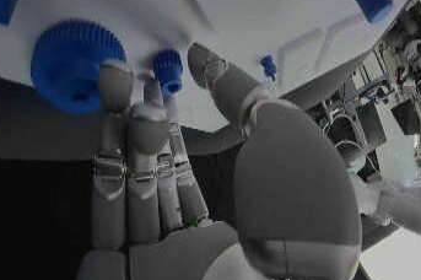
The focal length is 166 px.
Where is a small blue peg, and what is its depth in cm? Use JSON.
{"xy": [168, 69], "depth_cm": 10.5}
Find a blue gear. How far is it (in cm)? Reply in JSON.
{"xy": [76, 62], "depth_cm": 6.6}
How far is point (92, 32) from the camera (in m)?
0.067
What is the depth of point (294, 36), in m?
0.143
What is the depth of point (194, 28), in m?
0.102
